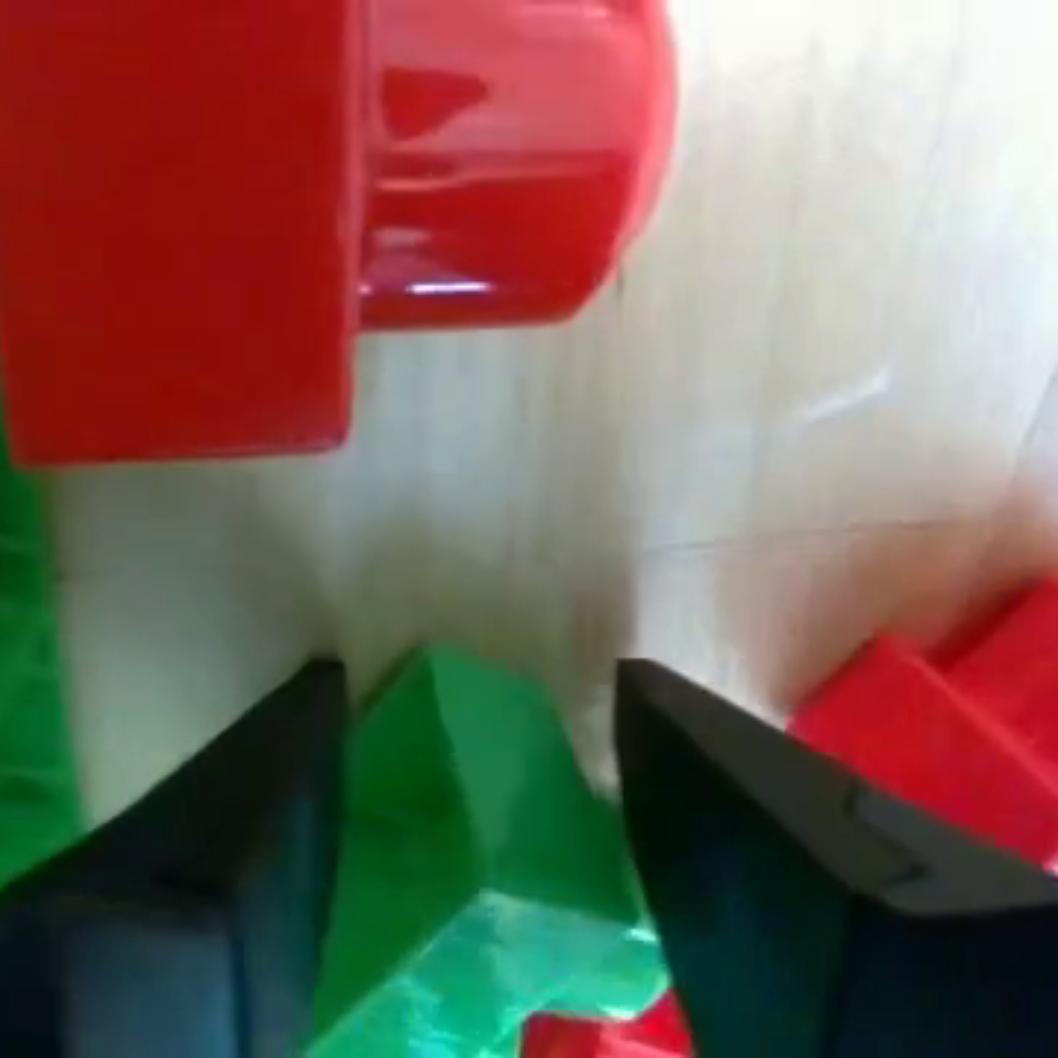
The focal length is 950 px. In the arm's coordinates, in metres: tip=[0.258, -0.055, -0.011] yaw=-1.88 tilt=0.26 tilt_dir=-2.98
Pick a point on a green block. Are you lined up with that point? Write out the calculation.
Green block: pixel (462, 794)
Spot straight below the gripper: (483, 695)
Error right in the image ≈ -0.007 m
Error up in the image ≈ 0.007 m (as if seen from straight overhead; perspective puts the point's pixel below the landing spot)
Image right, in the arm's axes = (cos(yaw), sin(yaw)) = (cos(-1.88), sin(-1.88)) = (-0.304, -0.953)
Image up, in the arm's axes = (-sin(yaw), cos(yaw)) = (0.953, -0.304)
Move = error right × image right + error up × image up = -0.007 × (-0.304, -0.953) + 0.007 × (0.953, -0.304) = (0.009, 0.005) m
Goal = tip + move = (0.258, -0.055) + (0.009, 0.005) = (0.267, -0.050) m
Distance to move = √(0.009² + 0.005²) = 0.010 m
Lined up (within 0.02 m)? 0.010 < 0.02, so yes
